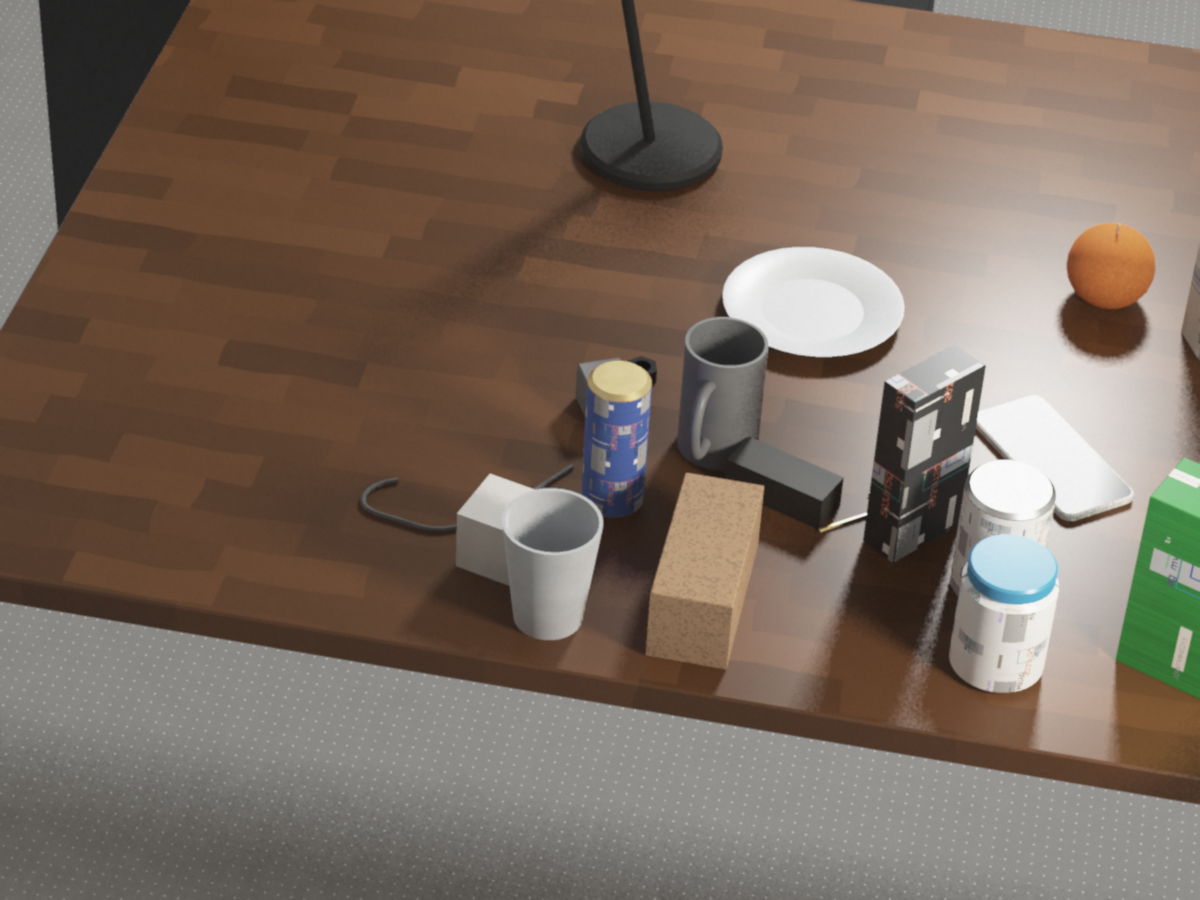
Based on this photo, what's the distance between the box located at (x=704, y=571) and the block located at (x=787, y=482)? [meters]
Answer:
0.18 m.
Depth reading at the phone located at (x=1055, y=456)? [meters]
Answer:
2.65 m.
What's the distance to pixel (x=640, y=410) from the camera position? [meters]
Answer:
2.50 m.
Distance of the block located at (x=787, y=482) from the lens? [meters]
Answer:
2.57 m.
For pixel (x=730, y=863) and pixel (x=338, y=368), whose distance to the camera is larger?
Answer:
Pixel (x=730, y=863).
